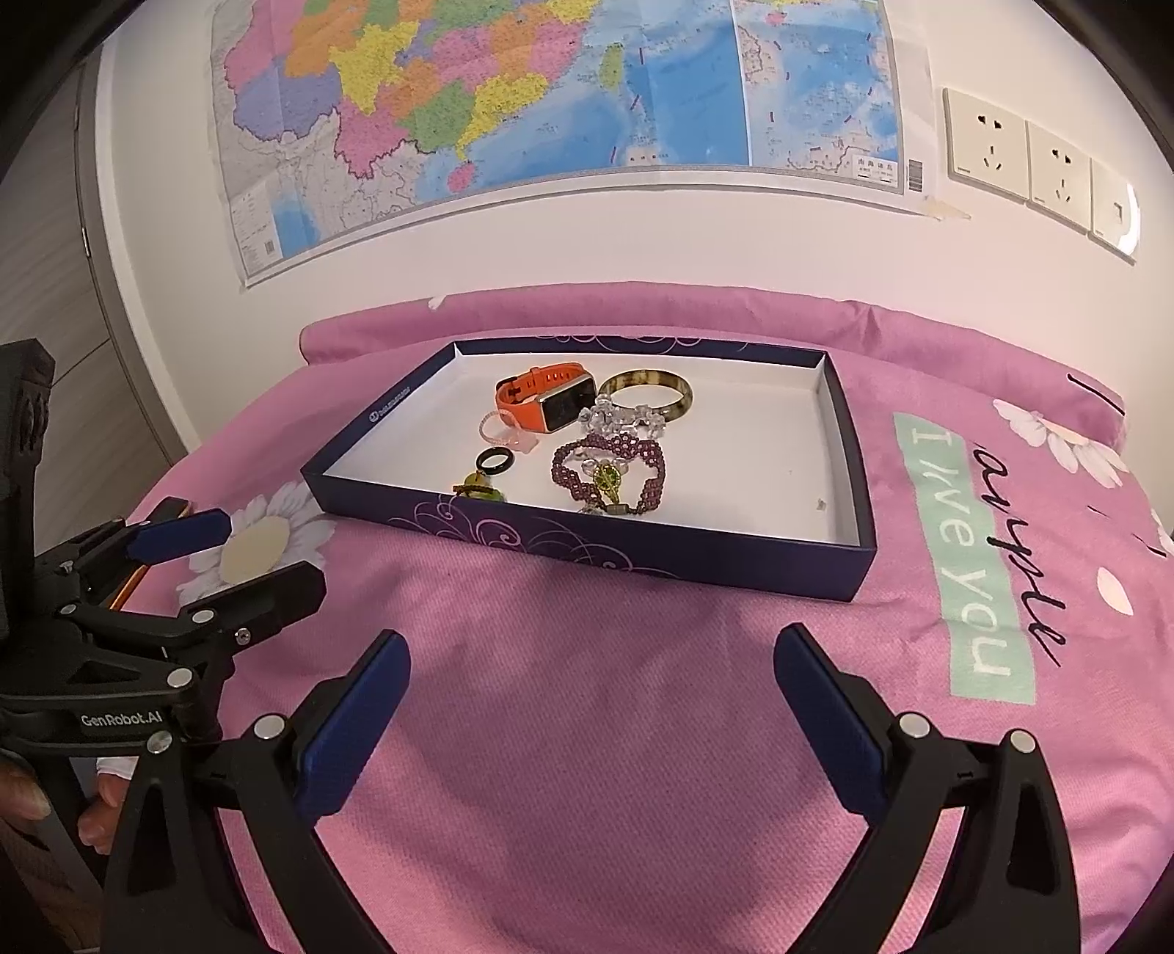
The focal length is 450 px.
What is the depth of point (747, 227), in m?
0.309
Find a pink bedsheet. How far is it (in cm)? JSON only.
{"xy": [593, 770], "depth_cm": 12.7}
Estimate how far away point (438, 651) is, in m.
0.168
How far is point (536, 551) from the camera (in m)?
0.196
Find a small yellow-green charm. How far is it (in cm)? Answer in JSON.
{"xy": [605, 475], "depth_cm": 22.5}
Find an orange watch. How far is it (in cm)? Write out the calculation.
Pixel: (544, 398)
Opposite edges: (511, 412), (593, 379)
Size in the image = √((593 - 511)² + (412 - 379)²) = 88 px
Physical size ≈ 5.4 cm
Distance from the camera = focal length · physical size / size in the image = 450 · 5.4 / 88 = 27.6 cm
